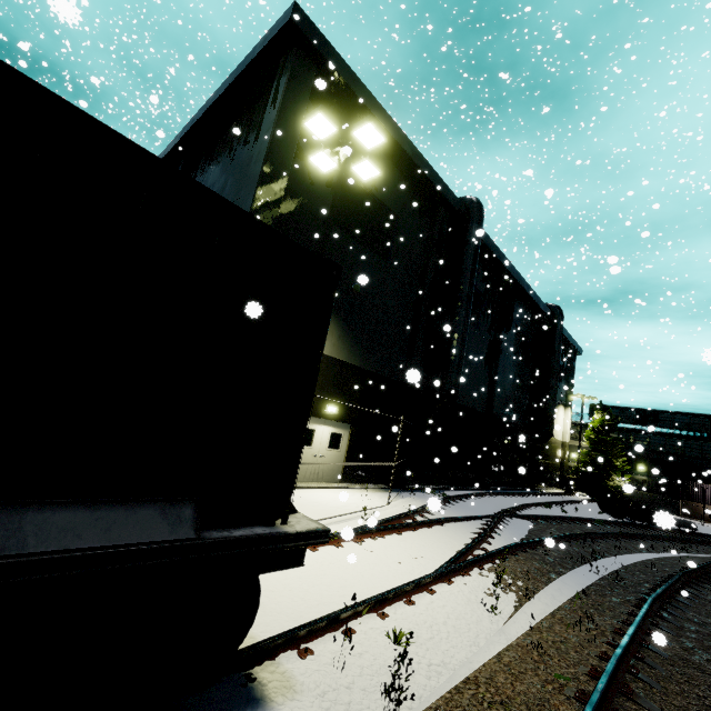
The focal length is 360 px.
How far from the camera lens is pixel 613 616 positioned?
6.54 m

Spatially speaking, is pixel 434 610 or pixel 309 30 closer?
pixel 434 610

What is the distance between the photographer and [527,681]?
4.20m

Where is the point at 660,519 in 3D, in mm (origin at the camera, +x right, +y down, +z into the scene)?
(3081, 1656, 3592)

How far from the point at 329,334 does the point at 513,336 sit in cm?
1969

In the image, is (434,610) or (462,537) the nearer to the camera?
(434,610)

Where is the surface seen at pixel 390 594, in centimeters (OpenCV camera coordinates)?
(51, 350, 520)

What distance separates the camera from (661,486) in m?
35.1

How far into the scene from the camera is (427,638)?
4605 mm

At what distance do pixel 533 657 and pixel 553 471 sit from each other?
37.5 meters

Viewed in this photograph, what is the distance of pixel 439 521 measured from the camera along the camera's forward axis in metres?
10.7

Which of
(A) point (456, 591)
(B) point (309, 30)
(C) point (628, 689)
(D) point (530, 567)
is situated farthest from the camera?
(B) point (309, 30)

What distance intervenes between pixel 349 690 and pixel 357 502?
9115mm

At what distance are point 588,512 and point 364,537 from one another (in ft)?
70.7

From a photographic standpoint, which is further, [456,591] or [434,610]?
[456,591]

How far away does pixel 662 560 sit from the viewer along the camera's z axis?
12.6 m

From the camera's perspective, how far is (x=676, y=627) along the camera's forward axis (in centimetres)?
661

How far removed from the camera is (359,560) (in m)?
6.69

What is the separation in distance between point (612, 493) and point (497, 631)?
37.3 m

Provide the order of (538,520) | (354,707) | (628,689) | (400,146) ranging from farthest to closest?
(400,146) → (538,520) → (628,689) → (354,707)

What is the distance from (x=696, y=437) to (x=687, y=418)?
4.03 m

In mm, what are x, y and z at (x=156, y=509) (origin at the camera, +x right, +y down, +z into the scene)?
(-1415, 1092, 2523)

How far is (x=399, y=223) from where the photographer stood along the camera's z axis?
693 inches
